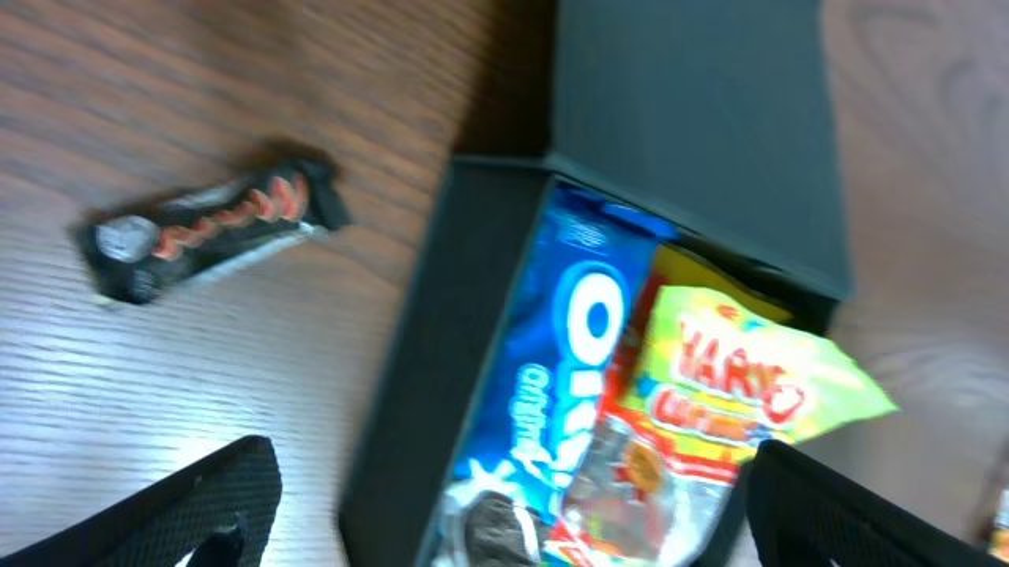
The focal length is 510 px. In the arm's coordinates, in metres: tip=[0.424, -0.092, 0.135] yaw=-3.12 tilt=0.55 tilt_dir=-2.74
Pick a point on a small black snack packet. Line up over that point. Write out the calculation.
Small black snack packet: pixel (177, 238)
Going straight down, the gripper lands at: (336, 287)
Gap right in the image ~ -0.053 m
Gap up in the image ~ 0.027 m
Image right, in the arm's axes = (cos(yaw), sin(yaw)) = (cos(-3.12), sin(-3.12)) = (-1.000, -0.022)
Image up, in the arm's axes = (-sin(yaw), cos(yaw)) = (0.022, -1.000)
Move = gap right * image right + gap up * image up = -0.053 * (-1.000, -0.022) + 0.027 * (0.022, -1.000) = (0.054, -0.026) m
Goal = tip + move = (0.424, -0.092) + (0.054, -0.026) = (0.478, -0.118) m
Length of the move = sqrt(0.054**2 + (-0.026)**2) = 0.060 m
Lined up already (within 0.02 m)? 0.060 >= 0.02, so no
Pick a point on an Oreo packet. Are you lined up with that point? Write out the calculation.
Oreo packet: pixel (601, 237)
Going straight down, the gripper lands at: (336, 287)
Gap right in the image ~ 0.073 m
Gap up in the image ~ 0.027 m
Image right, in the arm's axes = (cos(yaw), sin(yaw)) = (cos(-3.12), sin(-3.12)) = (-1.000, -0.022)
Image up, in the arm's axes = (-sin(yaw), cos(yaw)) = (0.022, -1.000)
Move = gap right * image right + gap up * image up = 0.073 * (-1.000, -0.022) + 0.027 * (0.022, -1.000) = (-0.072, -0.029) m
Goal = tip + move = (0.424, -0.092) + (-0.072, -0.029) = (0.352, -0.121) m
Length of the move = sqrt((-0.072)**2 + (-0.029)**2) = 0.078 m
Lined up (within 0.02 m)? 0.078 >= 0.02, so no
